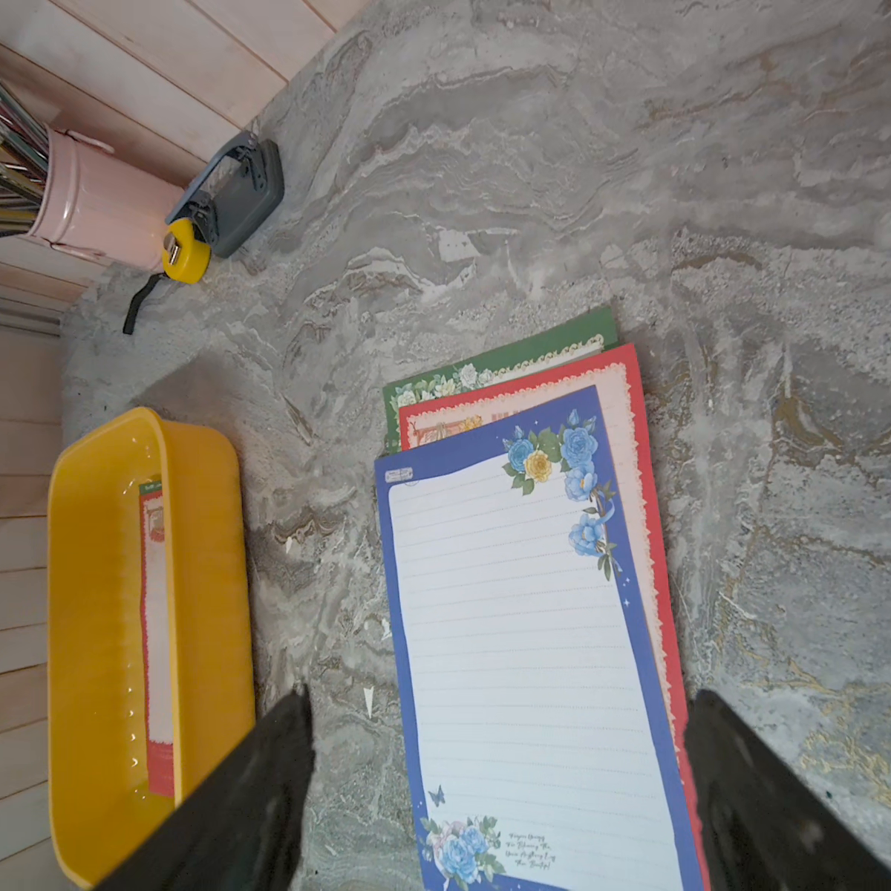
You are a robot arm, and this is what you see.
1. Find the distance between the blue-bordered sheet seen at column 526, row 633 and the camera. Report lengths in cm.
28.1
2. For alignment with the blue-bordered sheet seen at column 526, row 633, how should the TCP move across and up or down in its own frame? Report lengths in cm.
right 1.2 / down 12.9
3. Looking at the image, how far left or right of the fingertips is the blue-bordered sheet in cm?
right 1.2
